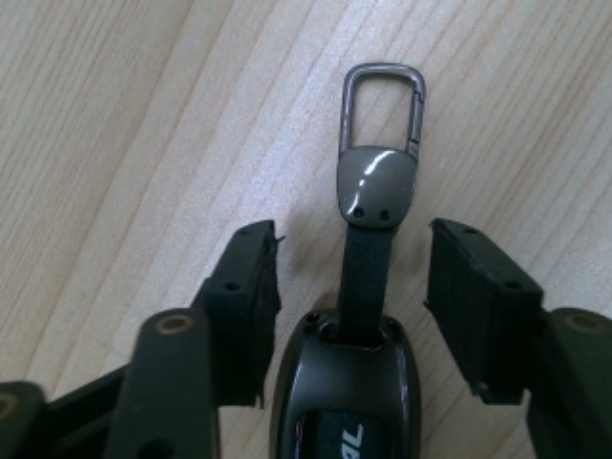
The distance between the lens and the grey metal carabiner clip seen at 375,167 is 9.3 cm.
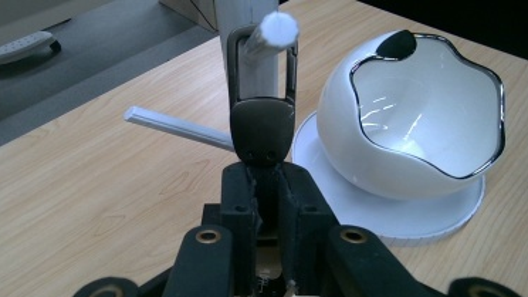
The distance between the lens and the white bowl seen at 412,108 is 28.0 cm.
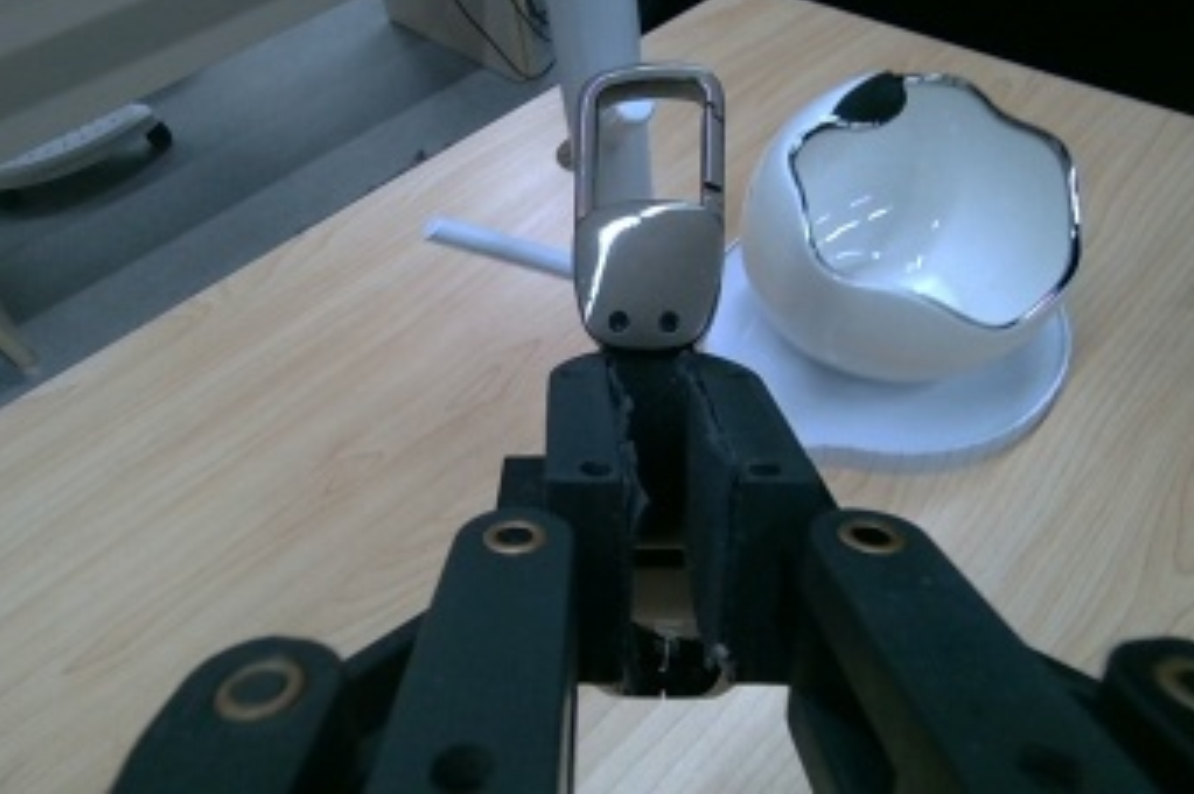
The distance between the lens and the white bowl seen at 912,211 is 36.1 cm.
